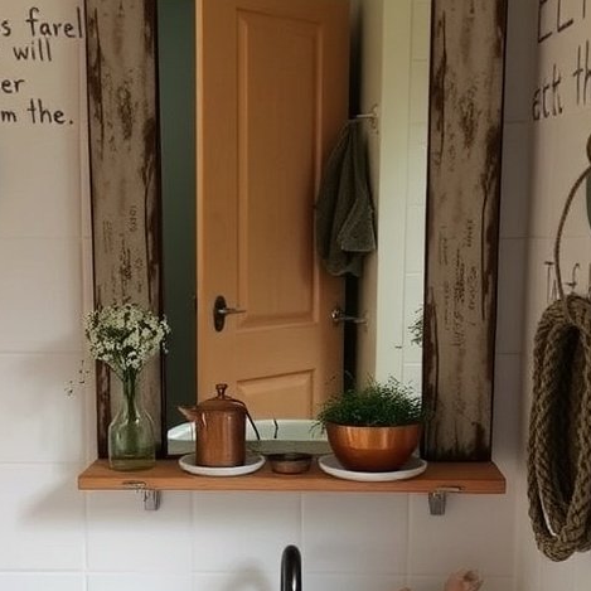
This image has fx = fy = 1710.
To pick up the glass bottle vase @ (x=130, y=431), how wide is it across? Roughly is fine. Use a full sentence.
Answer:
For the glass bottle vase @ (x=130, y=431), the width is 6 centimeters.
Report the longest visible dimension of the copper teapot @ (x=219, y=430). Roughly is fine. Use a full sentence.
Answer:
Measured along its longest side, the copper teapot @ (x=219, y=430) is about 11 centimeters.
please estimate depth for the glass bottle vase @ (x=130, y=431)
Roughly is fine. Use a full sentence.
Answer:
The camera's distance to the glass bottle vase @ (x=130, y=431) comes out to 220 centimeters.
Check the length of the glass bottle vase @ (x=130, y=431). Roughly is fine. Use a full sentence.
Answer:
The estimated length of the glass bottle vase @ (x=130, y=431) is 13 centimeters.
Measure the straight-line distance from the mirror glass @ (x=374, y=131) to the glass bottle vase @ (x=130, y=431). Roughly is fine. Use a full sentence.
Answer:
Measured point to point, the mirror glass @ (x=374, y=131) and the glass bottle vase @ (x=130, y=431) are 49 centimeters apart.
